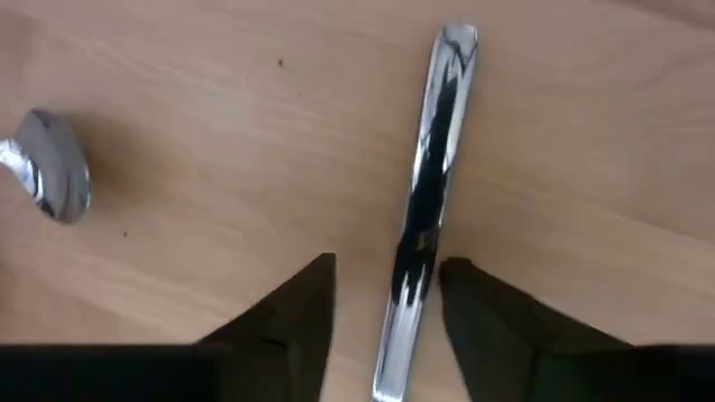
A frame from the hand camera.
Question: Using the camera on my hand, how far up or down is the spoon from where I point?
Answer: 3.0 centimetres up

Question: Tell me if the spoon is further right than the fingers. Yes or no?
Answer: No

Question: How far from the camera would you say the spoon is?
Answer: 9.4 centimetres

